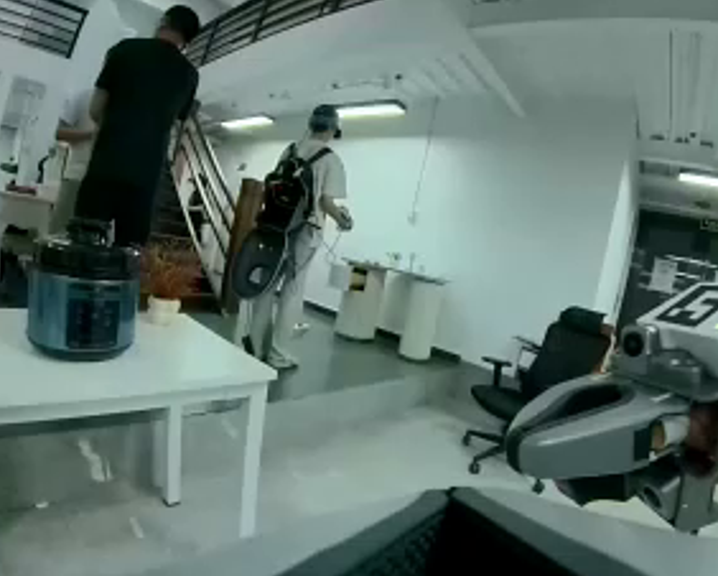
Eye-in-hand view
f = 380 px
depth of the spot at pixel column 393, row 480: 1.90 m
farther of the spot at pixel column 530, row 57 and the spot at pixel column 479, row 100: The spot at pixel column 479, row 100
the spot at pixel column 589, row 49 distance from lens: 2.12 m
